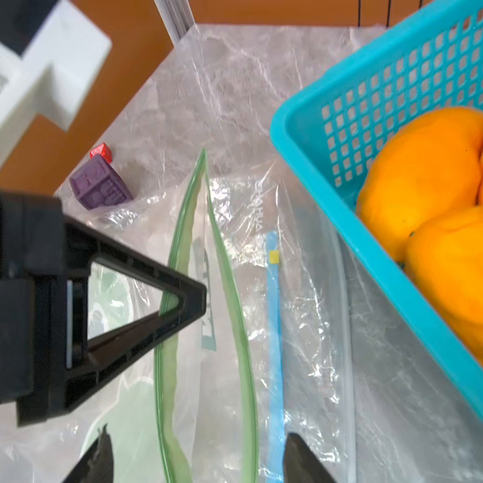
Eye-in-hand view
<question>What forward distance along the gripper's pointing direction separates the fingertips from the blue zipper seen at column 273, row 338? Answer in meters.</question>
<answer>0.165 m.</answer>
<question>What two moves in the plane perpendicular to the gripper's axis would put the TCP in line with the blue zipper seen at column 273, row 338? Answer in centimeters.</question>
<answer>6.6 cm right; 8.7 cm down.</answer>
